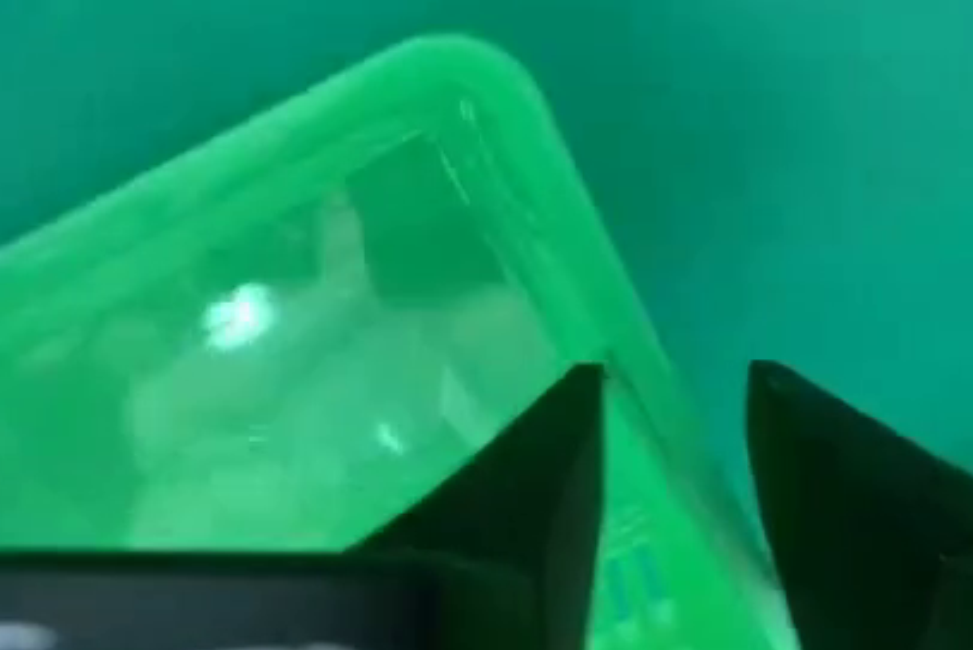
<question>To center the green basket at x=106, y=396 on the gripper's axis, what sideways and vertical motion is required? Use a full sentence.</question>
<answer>Depth aside, aligning with the green basket at x=106, y=396 needs a move of 9.1 cm left and 1.0 cm down.</answer>
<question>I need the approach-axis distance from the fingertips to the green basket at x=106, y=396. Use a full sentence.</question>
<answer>The fingertips would draw level with the green basket at x=106, y=396 after a forward move of 1.4 cm.</answer>
